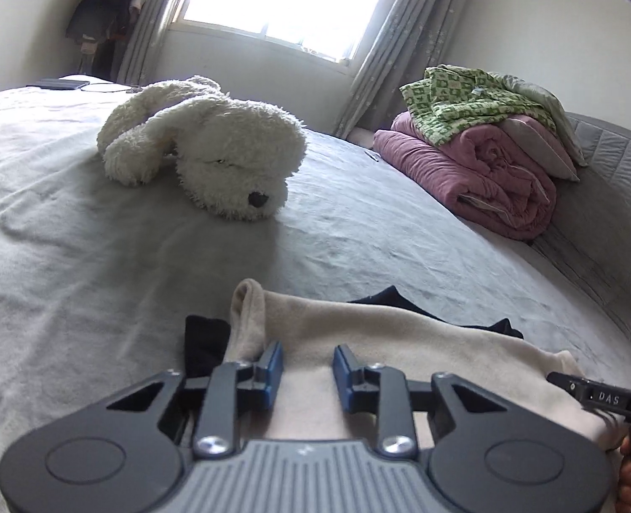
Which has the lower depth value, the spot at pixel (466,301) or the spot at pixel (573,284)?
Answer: The spot at pixel (466,301)
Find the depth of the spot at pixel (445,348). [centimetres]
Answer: 18.4 cm
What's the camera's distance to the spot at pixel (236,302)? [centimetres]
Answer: 16.1 cm
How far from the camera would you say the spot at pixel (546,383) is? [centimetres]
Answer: 18.2 cm
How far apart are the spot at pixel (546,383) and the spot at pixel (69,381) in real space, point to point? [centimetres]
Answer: 30.0 cm
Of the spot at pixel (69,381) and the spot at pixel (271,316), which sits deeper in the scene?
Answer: The spot at pixel (271,316)
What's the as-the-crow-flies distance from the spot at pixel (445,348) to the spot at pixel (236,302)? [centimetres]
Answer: 13.2 cm
